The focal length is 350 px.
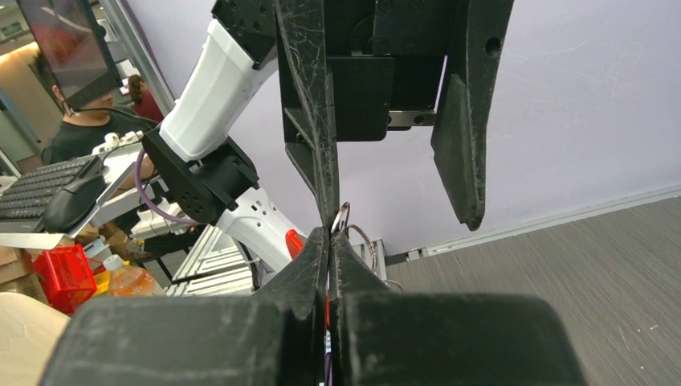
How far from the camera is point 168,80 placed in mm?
633

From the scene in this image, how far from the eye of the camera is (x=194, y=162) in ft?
1.350

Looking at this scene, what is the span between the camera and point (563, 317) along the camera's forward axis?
1.629 ft

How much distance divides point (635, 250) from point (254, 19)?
0.655 meters

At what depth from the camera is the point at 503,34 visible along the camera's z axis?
0.152 metres

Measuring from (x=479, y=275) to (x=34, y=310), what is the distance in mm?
1685

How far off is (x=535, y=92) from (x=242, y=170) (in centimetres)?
54.1

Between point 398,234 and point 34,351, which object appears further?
point 34,351

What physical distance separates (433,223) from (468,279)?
0.184 metres

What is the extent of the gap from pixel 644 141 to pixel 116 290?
106.0 centimetres

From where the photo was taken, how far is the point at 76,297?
2.520 metres

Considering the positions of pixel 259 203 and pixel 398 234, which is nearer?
pixel 259 203

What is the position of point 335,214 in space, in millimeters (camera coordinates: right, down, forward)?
(0, 7, 142)

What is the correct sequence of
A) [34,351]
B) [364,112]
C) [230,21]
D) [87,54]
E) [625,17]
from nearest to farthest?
1. [364,112]
2. [230,21]
3. [87,54]
4. [625,17]
5. [34,351]

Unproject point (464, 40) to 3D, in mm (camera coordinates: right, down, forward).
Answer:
(57, -69, 153)

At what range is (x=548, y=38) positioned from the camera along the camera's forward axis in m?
0.588

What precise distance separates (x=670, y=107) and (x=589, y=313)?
1.454ft

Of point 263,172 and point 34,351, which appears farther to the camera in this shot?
point 34,351

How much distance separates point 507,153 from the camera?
68.7 centimetres

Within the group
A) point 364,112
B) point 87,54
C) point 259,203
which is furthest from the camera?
point 87,54

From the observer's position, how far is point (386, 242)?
797mm

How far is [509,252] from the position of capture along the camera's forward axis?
639mm

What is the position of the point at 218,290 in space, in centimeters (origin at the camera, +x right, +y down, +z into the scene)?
(-27.9, 22.2, 82.3)
